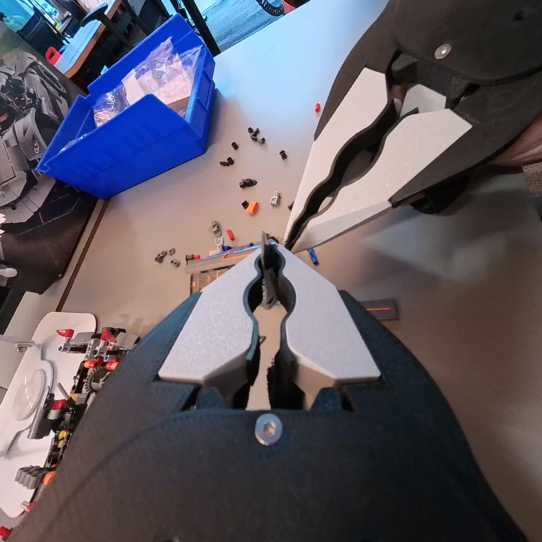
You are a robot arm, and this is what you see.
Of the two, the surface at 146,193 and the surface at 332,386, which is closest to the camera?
The surface at 332,386.
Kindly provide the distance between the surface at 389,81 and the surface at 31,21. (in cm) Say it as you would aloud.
Four hundred sixty-seven centimetres.
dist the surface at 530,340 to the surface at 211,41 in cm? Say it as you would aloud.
One hundred sixty-seven centimetres.
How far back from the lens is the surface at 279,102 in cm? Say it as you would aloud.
Thirty-three centimetres.
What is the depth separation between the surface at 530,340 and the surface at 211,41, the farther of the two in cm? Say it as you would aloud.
One hundred four centimetres.
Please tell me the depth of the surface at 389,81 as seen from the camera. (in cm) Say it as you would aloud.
Twelve centimetres.
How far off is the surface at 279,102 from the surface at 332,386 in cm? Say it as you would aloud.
Thirty-eight centimetres.
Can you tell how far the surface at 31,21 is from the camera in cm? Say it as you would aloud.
Two hundred sixty-one centimetres.
